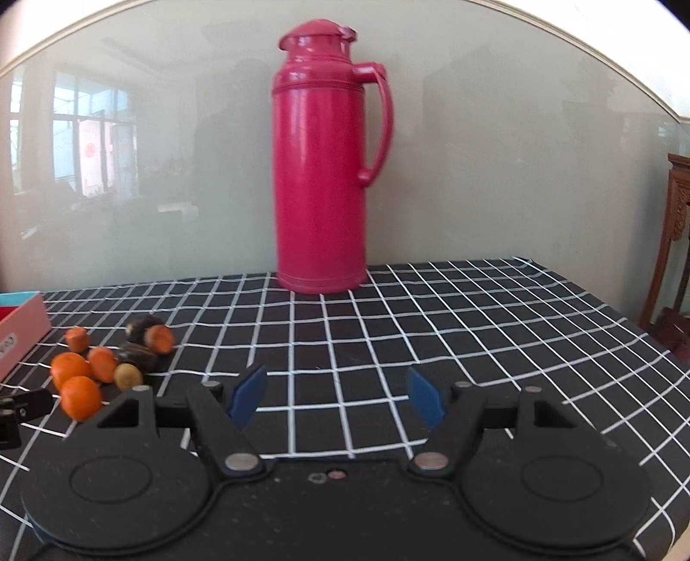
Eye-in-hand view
> Could you tell me how far apart the spot at column 560, row 99 and the spot at column 472, row 407 really are? A rough figure will do.
Somewhere around 741 mm.
> What's the z-distance of the spot at column 557, row 329 from the camera? A rough figure will do.
The spot at column 557, row 329 sits about 322 mm away.
> Please report the distance between the lens and the spot at column 487, row 276. A rough figure will do.
It's 483 mm away.
> Could you figure out which of the spot at column 140, row 165 and the spot at column 472, row 407 is farther away?
The more distant is the spot at column 140, row 165.
